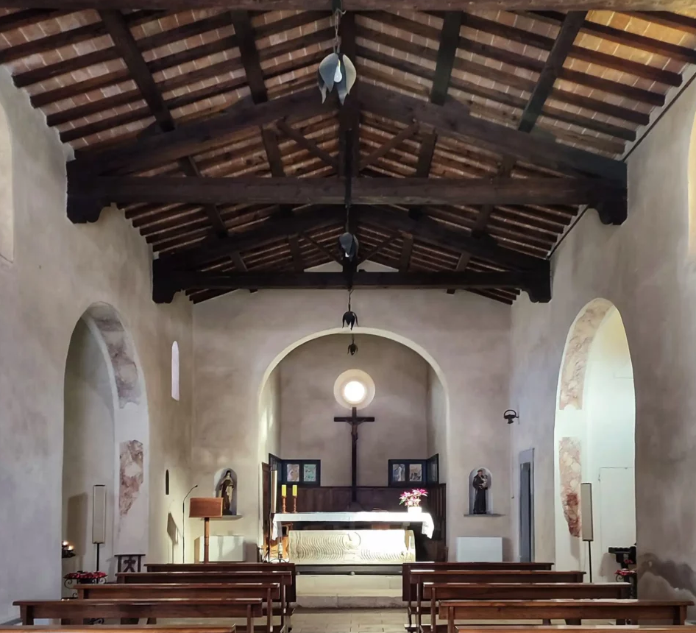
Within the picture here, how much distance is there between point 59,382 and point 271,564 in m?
3.18

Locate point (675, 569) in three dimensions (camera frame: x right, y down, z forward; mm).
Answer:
(2548, 1964, 7115)

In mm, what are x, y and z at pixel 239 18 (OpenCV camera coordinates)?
(-865, -2377, 7310)

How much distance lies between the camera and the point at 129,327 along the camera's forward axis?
1090cm

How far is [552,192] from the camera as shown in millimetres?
8723

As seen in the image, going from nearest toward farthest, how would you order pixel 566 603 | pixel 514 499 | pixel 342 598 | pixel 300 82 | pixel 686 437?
pixel 566 603 < pixel 686 437 < pixel 300 82 < pixel 342 598 < pixel 514 499

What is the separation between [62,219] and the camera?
332 inches

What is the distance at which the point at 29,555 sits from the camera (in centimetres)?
739

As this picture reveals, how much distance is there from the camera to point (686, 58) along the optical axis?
6.69 metres

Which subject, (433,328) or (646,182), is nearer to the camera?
(646,182)

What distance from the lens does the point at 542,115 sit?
27.4 ft

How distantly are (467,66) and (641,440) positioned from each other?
3.59 metres

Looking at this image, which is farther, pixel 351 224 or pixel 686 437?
pixel 351 224

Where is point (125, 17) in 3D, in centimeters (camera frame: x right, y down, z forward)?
(-168, -225, 692)

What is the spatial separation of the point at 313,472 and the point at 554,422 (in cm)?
900

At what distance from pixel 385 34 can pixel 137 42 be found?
211 cm

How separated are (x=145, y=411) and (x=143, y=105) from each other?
180 inches

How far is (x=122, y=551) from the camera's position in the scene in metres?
11.4

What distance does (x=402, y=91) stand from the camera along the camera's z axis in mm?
8882

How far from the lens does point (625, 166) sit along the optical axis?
8.52m

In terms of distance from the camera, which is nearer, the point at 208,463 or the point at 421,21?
the point at 421,21

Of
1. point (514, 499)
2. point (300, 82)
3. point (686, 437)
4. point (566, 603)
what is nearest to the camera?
point (566, 603)

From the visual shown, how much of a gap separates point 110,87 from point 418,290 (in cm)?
788
